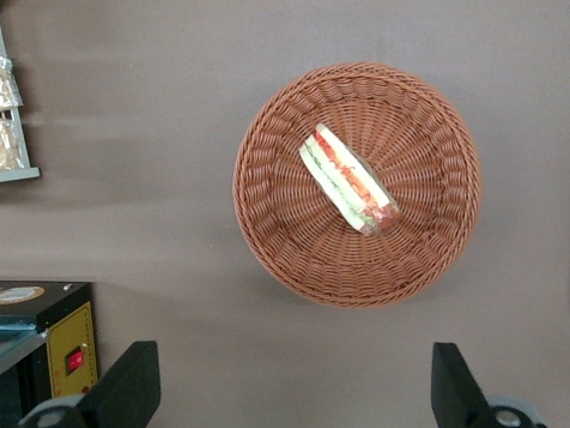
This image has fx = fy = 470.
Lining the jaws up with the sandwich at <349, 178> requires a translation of 3.1 centimetres right and 2.0 centimetres up.
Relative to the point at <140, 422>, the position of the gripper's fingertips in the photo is higher.
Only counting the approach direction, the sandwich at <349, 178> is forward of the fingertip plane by 34.5 centimetres.
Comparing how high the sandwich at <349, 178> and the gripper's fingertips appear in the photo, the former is higher.
